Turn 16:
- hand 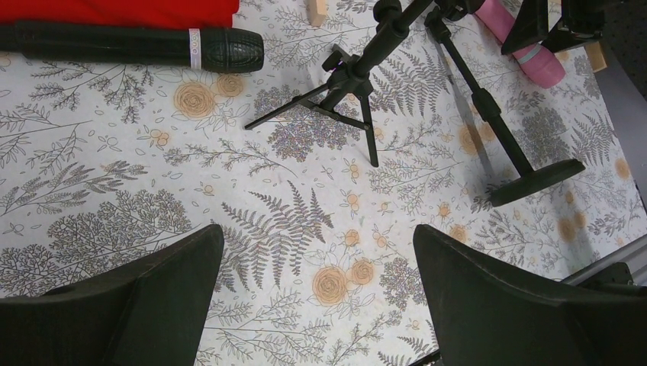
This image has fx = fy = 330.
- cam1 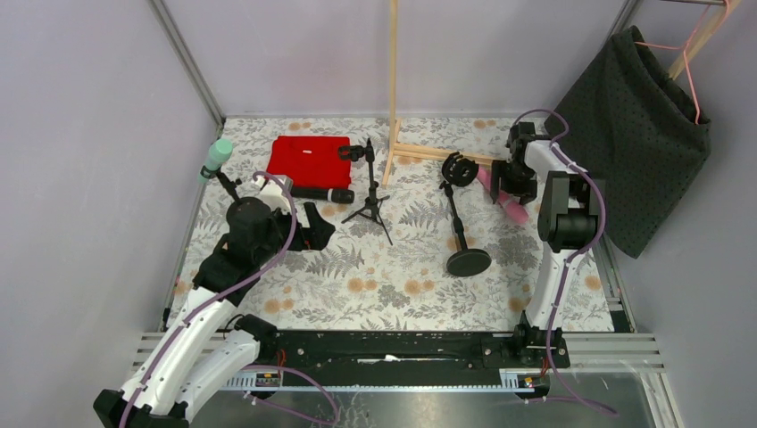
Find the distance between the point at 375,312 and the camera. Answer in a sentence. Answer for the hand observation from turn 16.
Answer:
The point at 375,312 sits about 36.2 cm away.
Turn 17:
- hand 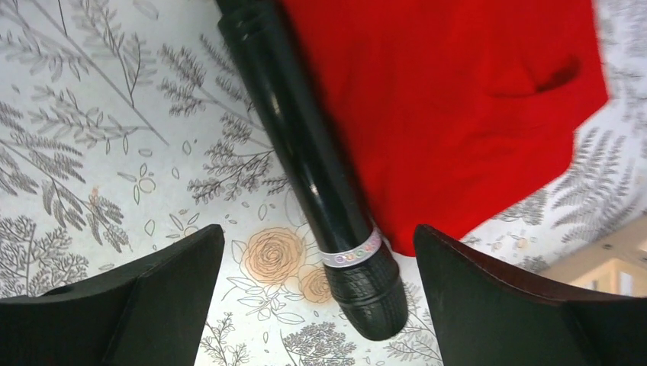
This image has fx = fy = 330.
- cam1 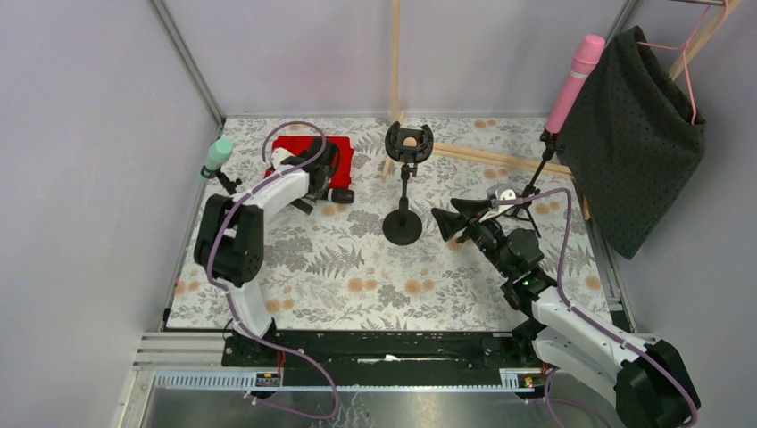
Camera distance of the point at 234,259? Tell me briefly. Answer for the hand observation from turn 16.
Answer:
Roughly 31.7 cm.
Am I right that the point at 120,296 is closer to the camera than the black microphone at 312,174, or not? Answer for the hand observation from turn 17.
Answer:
yes
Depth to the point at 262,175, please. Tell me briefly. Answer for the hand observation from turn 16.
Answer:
34.3 cm, roughly.
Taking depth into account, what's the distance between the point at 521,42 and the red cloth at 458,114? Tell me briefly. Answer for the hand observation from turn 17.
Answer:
Best guess: 6.3 cm.
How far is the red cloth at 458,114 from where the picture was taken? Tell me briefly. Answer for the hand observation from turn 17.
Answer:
19.7 cm, roughly.
